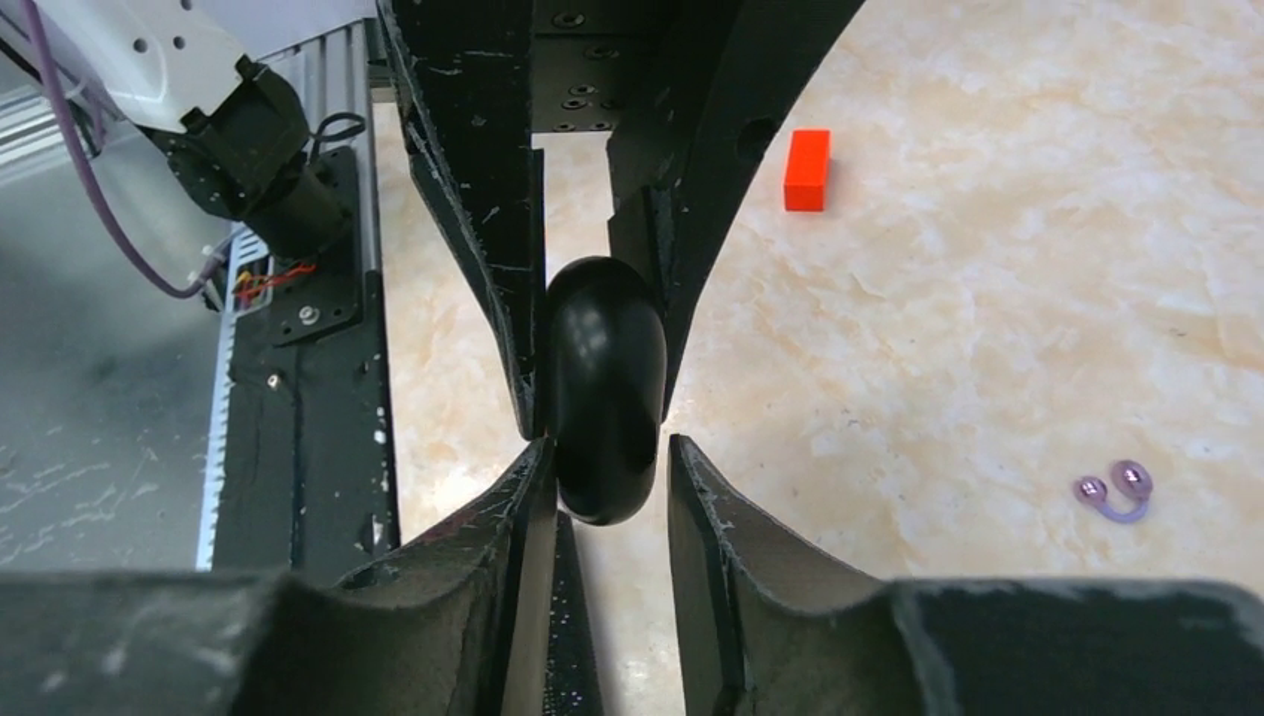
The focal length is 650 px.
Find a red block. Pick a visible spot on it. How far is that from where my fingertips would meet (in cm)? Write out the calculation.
Where the fingertips would meet: pixel (615, 451), depth ≈ 14.9 cm
Red block: pixel (810, 140), depth ≈ 42.2 cm
Forward = object depth - fingertip depth = 42.2 - 14.9 = 27.3 cm
Right of the fingertips ≈ 12.1 cm
Down from the fingertips ≈ -16.6 cm
Distance = √(forward² + right² + down²) = √(27.3² + 12.1² + (-16.6)²) = 34.2 cm
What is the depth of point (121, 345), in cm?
50.6
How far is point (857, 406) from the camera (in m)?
0.353
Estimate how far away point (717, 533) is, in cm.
8.9
